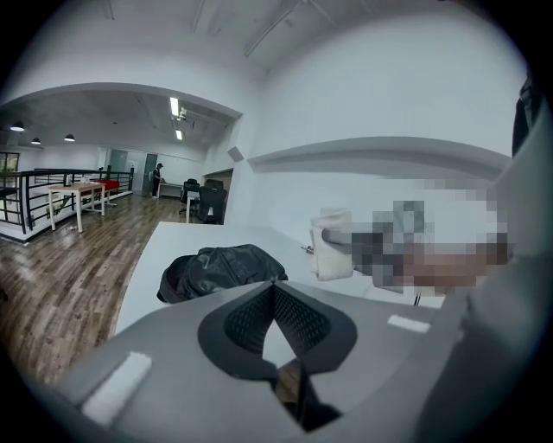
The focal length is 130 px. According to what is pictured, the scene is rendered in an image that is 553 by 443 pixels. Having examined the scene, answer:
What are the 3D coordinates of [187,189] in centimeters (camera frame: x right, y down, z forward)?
(-256.2, -88.8, 348.1)

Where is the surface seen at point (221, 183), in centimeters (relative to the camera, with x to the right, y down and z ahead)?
(-94.3, -65.2, 225.9)

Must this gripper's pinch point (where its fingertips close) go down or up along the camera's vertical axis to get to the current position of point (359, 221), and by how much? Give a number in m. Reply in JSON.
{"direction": "up", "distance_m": 0.043}

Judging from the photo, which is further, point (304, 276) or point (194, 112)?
point (194, 112)

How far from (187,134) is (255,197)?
537.6cm

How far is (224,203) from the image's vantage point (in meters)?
2.447

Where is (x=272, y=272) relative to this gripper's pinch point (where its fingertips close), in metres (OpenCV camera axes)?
(-0.010, 0.116, 0.292)

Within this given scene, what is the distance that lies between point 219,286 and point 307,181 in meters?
0.975

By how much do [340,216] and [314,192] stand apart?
2.552 feet

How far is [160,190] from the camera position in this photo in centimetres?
445.5

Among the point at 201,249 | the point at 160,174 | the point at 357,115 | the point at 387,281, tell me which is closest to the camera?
the point at 387,281

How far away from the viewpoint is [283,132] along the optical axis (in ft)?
3.483

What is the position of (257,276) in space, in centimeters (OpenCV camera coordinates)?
(-4.6, 17.1, 37.2)

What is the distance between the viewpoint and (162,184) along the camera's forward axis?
4330 mm

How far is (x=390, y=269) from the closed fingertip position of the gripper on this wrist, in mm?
198

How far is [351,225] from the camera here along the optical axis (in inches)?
9.41

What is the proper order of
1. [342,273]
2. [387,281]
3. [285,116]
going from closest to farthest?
[387,281], [342,273], [285,116]

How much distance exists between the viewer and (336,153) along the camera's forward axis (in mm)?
824

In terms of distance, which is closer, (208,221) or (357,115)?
(357,115)

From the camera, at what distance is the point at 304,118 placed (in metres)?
0.868

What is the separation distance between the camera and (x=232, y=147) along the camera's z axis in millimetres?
1616

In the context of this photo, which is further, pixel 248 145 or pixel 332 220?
pixel 248 145

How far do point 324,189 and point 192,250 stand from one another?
2.967 feet

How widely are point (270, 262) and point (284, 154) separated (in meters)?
1.059

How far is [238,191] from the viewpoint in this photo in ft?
5.602

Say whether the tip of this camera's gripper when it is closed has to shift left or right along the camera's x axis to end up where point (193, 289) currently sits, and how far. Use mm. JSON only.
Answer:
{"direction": "left", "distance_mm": 211}

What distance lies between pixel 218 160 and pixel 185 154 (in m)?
2.717
